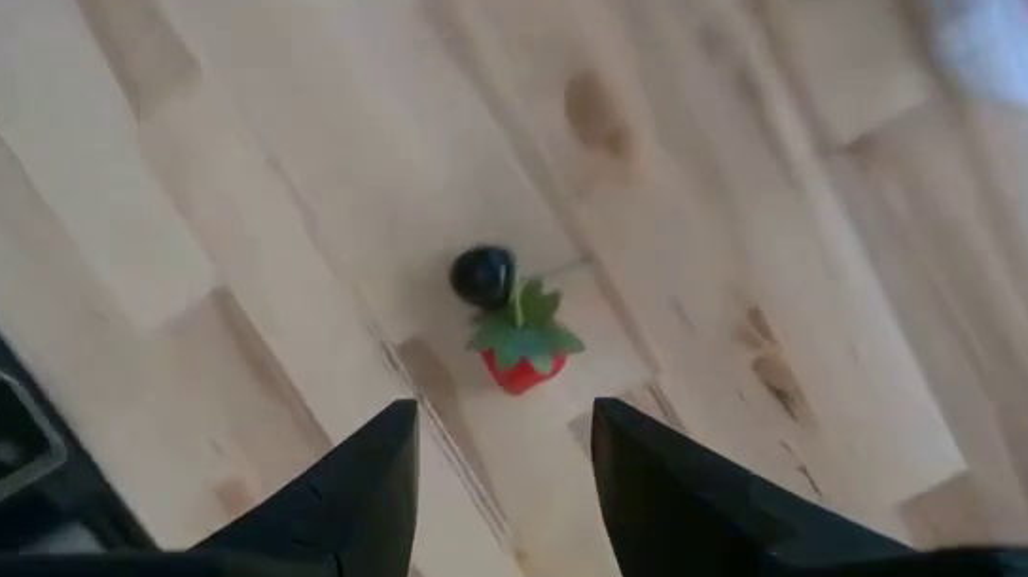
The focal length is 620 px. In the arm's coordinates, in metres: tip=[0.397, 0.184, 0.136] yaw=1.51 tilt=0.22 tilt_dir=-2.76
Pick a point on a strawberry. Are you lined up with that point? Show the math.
Strawberry: pixel (525, 343)
Spot straight below the gripper: (512, 315)
Error right in the picture ~ 0.005 m
Error up in the picture ~ -0.010 m
Picture right, in the arm's axes = (cos(yaw), sin(yaw)) = (cos(1.51), sin(1.51)) = (0.061, 0.998)
Picture up, in the arm's axes = (-sin(yaw), cos(yaw)) = (-0.998, 0.061)
Move = error right * picture right + error up * picture up = 0.005 * (0.061, 0.998) + (-0.010) * (-0.998, 0.061) = (0.010, 0.004) m
New position = tip + move = (0.397, 0.184) + (0.010, 0.004) = (0.407, 0.188) m
Distance to move = sqrt(0.010**2 + 0.004**2) = 0.011 m
Lined up (within 0.02 m)? 0.011 < 0.02, so yes
